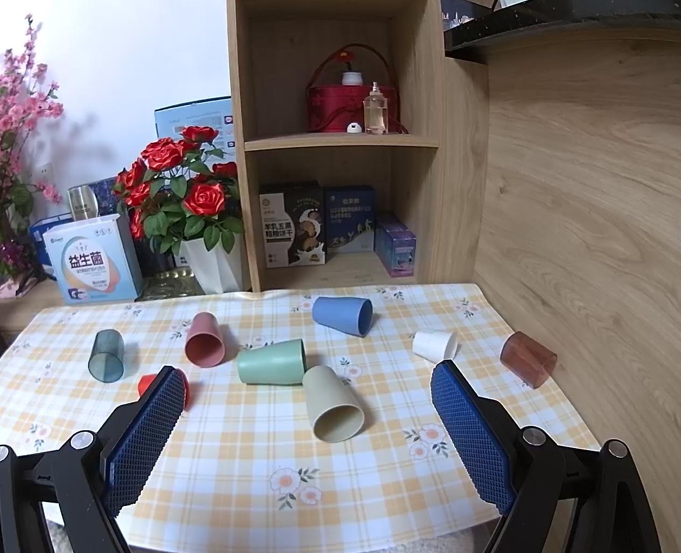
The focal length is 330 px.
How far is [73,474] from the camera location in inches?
1.89

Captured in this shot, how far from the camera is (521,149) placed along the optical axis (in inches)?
22.22

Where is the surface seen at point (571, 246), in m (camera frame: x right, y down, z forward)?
(0.393, -0.051, 0.468)

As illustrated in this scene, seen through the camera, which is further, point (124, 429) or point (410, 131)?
point (410, 131)

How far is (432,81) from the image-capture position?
0.64 m

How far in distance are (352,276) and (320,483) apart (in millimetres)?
620

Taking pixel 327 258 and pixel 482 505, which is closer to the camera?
pixel 482 505

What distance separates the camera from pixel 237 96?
1.833 feet

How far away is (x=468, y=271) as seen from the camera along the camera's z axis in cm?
82.6

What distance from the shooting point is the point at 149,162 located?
0.54 m

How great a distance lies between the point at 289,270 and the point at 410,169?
0.44 meters

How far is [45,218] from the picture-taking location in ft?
2.94

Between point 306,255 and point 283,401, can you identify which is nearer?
point 283,401

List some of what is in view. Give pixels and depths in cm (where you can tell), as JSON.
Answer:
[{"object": "wood wall", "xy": [608, 220]}, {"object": "beige cup", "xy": [335, 405], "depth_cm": 40.1}]

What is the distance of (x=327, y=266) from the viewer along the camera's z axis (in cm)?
97.7

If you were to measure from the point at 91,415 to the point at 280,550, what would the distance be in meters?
0.39

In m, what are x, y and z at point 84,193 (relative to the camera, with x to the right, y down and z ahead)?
(-0.743, -0.252, 0.749)

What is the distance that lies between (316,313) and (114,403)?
425mm
